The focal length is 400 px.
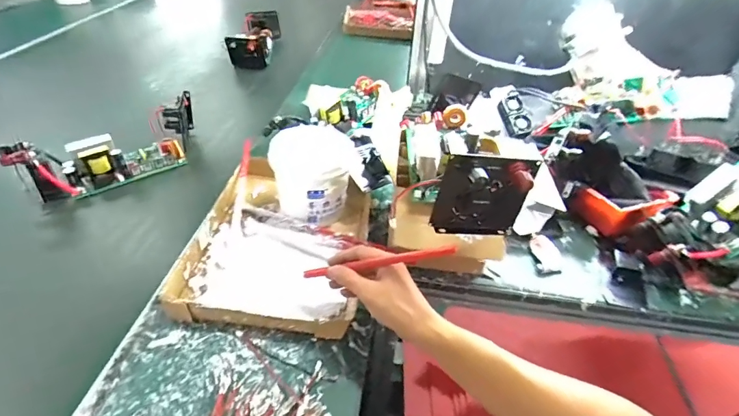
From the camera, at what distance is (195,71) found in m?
1.165

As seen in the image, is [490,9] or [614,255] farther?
[490,9]

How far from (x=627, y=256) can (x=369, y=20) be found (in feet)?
4.112

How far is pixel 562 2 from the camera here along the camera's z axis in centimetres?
86.9

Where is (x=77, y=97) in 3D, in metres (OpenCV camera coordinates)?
(-1.043, -0.395, 1.437)

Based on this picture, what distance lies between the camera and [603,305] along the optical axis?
0.548 meters

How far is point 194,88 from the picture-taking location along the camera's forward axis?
1.126 metres

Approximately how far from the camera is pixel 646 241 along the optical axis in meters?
0.596

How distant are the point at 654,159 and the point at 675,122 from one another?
0.233ft

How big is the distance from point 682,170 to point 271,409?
2.339ft

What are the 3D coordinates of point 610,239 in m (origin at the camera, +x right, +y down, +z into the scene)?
(0.396, 0.052, 0.661)

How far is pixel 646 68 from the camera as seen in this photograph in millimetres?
752

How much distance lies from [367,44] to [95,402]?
3.727 feet

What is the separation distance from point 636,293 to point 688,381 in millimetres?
549

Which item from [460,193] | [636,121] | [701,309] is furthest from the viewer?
[636,121]

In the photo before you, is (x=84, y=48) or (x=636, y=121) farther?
(x=84, y=48)

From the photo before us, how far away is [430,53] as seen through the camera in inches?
36.53

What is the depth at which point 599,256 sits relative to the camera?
0.617 meters

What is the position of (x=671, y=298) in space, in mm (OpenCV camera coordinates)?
(443, 133, 589)

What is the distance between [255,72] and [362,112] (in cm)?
46.6

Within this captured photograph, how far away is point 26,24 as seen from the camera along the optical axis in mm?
1344

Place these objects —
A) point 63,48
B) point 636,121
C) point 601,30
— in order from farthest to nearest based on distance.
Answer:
point 63,48 > point 601,30 > point 636,121

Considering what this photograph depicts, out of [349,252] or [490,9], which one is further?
[490,9]
